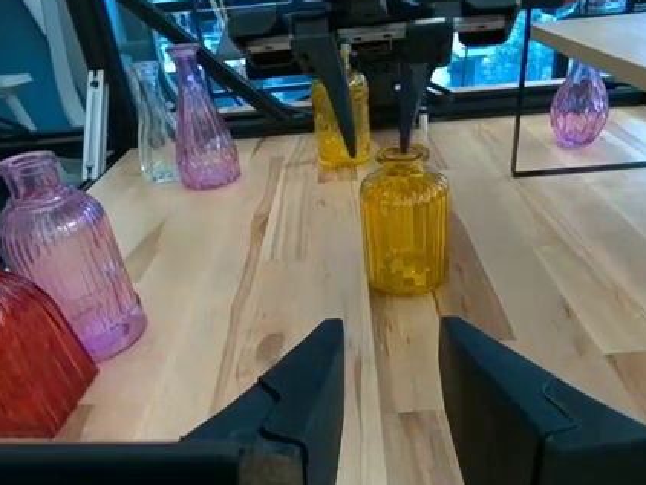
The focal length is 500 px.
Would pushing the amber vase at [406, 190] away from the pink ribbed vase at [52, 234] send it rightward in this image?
Yes.
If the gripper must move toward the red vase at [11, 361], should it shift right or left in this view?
Left.
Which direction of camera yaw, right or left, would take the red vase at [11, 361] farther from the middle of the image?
Right.
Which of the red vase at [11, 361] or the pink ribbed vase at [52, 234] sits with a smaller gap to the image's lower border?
The red vase.
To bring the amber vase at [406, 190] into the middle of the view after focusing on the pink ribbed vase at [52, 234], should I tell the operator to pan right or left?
Right.
